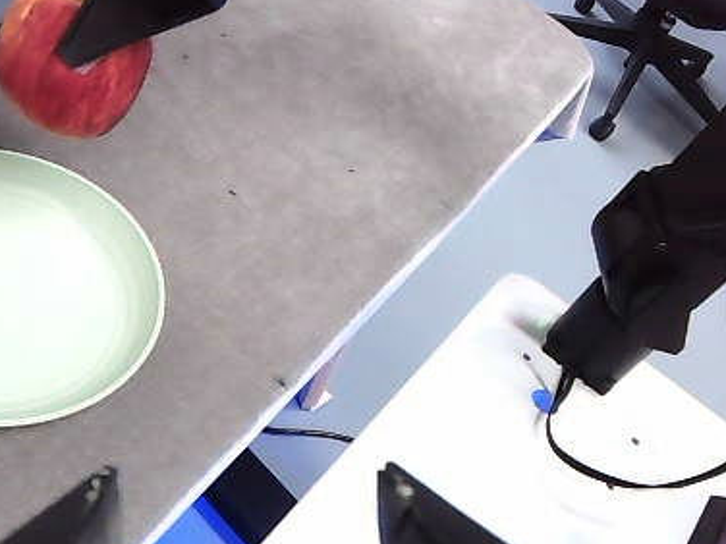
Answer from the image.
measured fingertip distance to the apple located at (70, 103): 15 in
